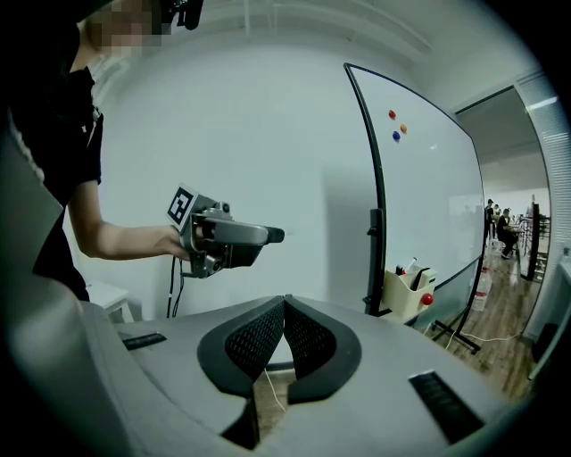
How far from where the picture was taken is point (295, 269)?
0.75 meters

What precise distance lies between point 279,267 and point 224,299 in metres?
0.38

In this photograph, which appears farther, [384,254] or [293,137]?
[293,137]

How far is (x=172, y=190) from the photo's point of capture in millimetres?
641

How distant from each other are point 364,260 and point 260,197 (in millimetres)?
782

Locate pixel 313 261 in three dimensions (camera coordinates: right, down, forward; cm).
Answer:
(16.0, 20.5, 76.6)

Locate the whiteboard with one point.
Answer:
(428,179)

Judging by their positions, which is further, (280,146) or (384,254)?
(280,146)

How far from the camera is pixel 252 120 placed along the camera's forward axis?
27.54 inches

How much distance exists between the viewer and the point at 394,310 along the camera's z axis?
27.0cm

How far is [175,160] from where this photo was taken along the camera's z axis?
2.093 feet

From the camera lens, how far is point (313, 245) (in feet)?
2.51

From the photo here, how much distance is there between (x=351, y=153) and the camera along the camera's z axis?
2.647 ft

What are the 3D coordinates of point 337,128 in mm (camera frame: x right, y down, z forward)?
(361, -696, 787)

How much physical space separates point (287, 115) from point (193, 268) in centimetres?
97.5

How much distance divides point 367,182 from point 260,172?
0.72 metres

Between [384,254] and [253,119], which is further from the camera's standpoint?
[253,119]

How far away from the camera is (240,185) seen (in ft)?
2.31
